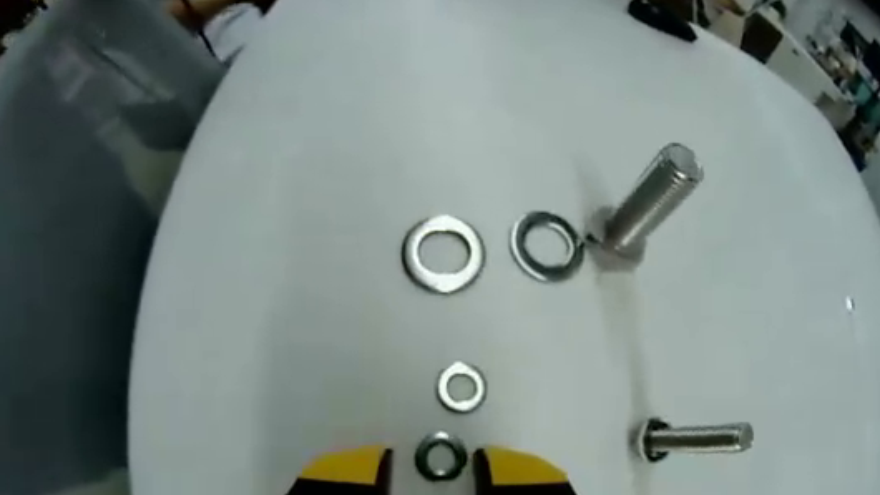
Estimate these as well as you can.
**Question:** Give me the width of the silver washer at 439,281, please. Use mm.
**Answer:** Around 34 mm, I'd say.

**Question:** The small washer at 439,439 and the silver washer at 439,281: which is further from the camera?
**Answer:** That's the silver washer.

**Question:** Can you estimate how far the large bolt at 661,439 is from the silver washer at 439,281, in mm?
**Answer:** Just about 112 mm.

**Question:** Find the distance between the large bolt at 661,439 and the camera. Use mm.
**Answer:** It's about 104 mm away.

